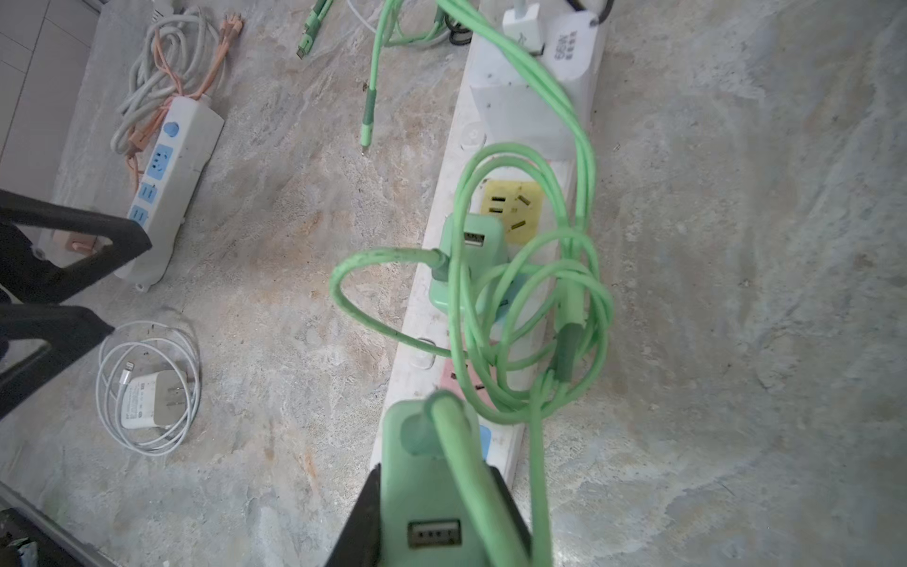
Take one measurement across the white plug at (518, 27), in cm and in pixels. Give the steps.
Physical span ~ 1.5 cm
Edge pixels: (502, 27), (542, 27)
Apparent span = 542 - 502 = 40 px
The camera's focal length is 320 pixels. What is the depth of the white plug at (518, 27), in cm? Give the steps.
Depth = focal length * physical span / apparent span = 320 * 1.5 / 40 = 12.0 cm
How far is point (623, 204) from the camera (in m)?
0.185
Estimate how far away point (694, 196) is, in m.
0.172
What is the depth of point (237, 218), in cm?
31.8
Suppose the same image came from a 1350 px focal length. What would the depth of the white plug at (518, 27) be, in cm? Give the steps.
Depth = focal length * physical span / apparent span = 1350 * 1.5 / 40 = 50.6 cm
